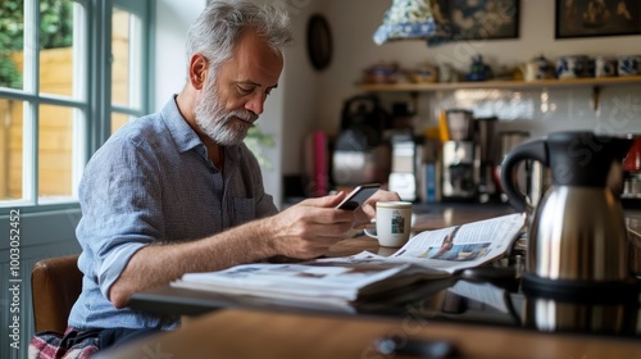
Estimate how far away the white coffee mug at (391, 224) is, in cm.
158.3
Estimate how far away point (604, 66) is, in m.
3.93
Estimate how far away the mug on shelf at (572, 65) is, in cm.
397.3
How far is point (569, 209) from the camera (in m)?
0.98
